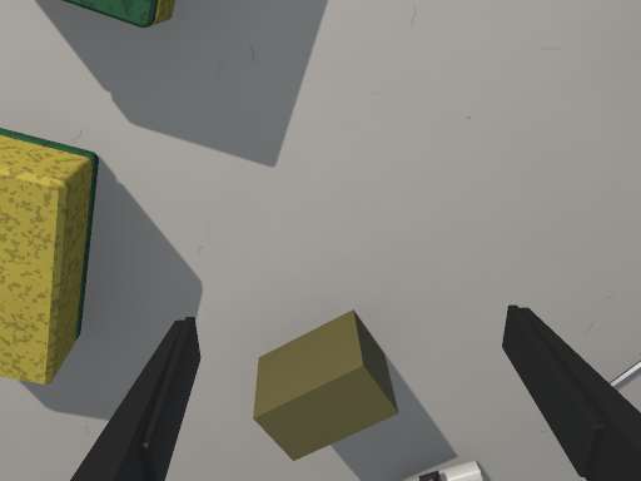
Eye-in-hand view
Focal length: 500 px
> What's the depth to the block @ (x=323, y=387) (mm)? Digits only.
212
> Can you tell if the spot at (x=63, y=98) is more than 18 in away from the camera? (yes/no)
No.
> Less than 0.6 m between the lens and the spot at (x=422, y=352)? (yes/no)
Yes.
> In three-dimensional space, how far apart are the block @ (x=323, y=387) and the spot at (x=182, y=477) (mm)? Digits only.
138
